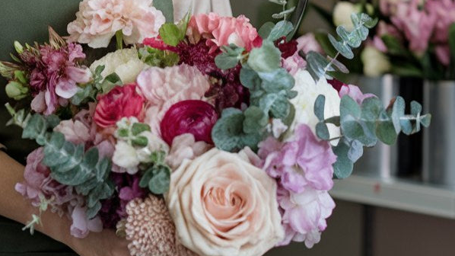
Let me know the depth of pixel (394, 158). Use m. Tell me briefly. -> Estimated at 1.83 metres.
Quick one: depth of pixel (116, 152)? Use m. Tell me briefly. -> Looks like 1.12 metres.
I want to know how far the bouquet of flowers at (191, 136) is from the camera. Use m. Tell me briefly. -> Depth: 1.13 metres.
